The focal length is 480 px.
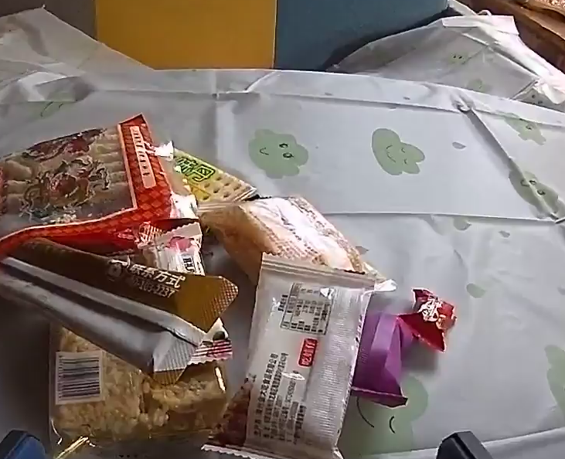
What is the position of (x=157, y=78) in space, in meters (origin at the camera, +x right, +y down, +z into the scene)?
(-0.123, -0.156, 0.453)

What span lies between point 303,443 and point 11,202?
0.234 m

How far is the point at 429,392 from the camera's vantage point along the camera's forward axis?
20.9cm

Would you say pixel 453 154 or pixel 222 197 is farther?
pixel 453 154

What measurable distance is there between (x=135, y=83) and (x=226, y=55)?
55.9 cm

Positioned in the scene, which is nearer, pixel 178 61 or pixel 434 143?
pixel 434 143

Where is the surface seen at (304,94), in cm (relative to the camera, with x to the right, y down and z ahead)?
(2.3, -13.1, 44.7)

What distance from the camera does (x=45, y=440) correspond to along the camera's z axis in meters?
0.167

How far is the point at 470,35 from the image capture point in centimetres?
81.1

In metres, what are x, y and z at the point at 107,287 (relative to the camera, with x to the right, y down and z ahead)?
(-0.069, 0.022, 0.176)

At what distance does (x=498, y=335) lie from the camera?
241mm

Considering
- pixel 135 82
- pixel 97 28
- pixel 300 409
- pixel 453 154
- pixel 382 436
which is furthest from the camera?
pixel 97 28

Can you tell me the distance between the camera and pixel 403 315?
0.228m

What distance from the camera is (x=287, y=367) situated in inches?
6.76

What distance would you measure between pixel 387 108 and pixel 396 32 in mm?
611

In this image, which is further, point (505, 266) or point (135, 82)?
point (135, 82)

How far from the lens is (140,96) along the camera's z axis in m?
0.412

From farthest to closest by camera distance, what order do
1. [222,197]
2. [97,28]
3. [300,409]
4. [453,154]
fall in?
1. [97,28]
2. [453,154]
3. [222,197]
4. [300,409]

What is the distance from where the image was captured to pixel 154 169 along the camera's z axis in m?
0.283

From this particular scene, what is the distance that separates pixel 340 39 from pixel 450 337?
33.55 inches

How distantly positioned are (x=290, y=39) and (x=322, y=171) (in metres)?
0.700

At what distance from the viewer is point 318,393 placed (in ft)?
0.537
